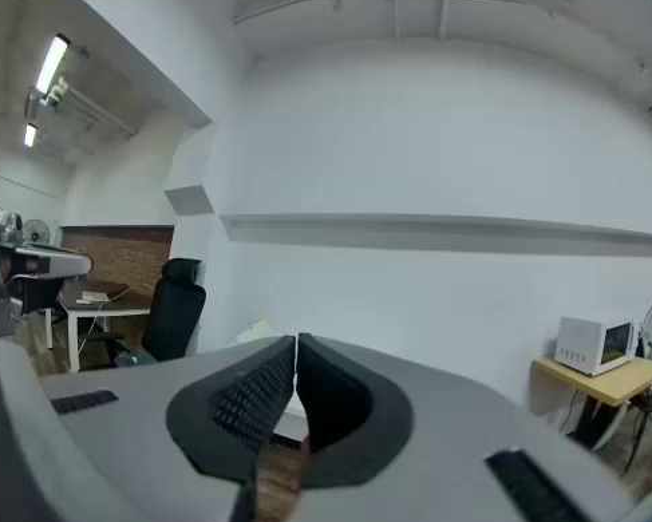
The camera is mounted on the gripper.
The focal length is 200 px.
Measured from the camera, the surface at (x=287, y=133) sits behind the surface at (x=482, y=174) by 24.5 cm.
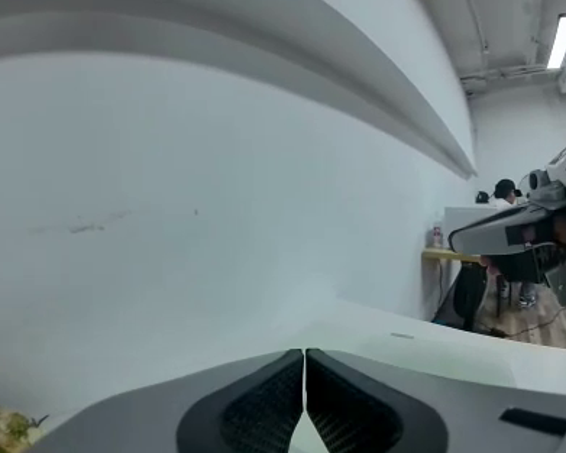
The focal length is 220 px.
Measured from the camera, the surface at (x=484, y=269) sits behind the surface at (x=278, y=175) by 62.9 cm.
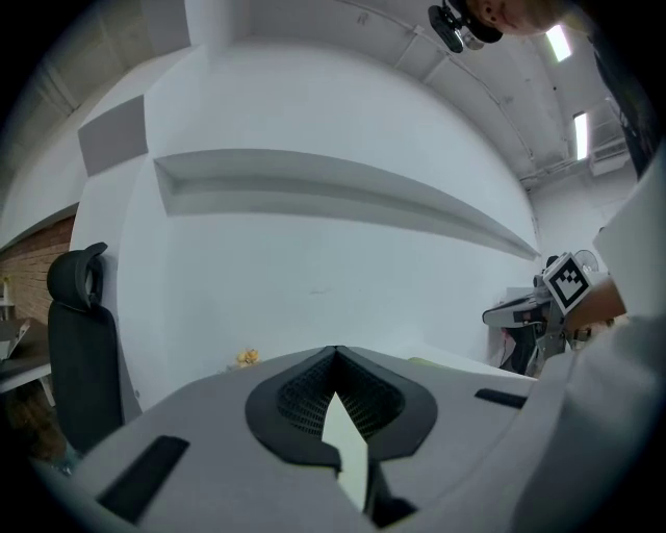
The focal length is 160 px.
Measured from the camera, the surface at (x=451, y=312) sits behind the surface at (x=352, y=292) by 17.6 cm.
